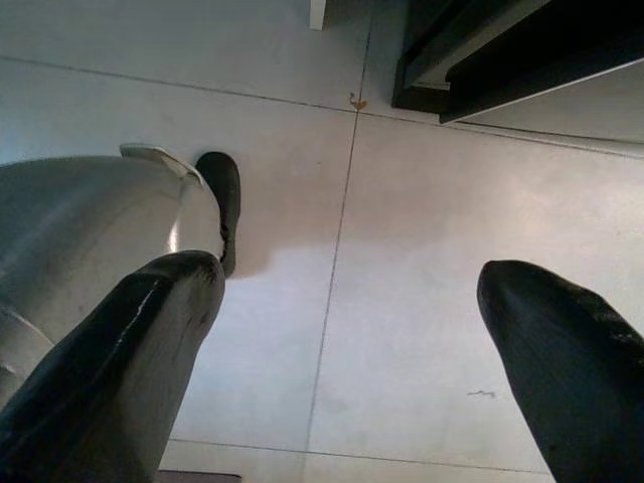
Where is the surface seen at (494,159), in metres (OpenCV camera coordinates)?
(0.263, -0.118, 0.618)

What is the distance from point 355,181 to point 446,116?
15.6 cm

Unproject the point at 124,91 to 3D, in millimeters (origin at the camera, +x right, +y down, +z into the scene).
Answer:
(-284, -209, 584)

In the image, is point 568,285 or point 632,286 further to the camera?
point 632,286

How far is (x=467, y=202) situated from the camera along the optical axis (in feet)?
2.06

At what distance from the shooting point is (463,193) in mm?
624

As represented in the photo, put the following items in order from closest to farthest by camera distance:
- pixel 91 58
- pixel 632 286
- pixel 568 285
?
1. pixel 568 285
2. pixel 91 58
3. pixel 632 286

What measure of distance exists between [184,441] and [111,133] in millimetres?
530

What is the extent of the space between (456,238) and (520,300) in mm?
580

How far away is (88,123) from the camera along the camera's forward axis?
1.949ft

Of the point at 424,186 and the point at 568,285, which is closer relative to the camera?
the point at 568,285

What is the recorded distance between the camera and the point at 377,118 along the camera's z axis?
0.60 meters

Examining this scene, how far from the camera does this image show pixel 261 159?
0.61 metres

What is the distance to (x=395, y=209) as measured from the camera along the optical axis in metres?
0.63

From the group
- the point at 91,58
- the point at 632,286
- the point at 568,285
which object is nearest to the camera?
the point at 568,285

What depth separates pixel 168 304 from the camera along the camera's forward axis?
2.84 inches

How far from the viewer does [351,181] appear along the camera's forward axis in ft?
2.02

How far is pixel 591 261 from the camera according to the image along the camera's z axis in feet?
2.17

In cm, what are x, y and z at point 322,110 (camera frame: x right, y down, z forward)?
(0.1, -18.4, 59.4)

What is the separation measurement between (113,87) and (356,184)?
0.38 m

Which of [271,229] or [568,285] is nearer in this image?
[568,285]

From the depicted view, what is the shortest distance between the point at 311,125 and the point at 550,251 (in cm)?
42.9

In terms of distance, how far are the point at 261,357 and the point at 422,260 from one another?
0.31 metres
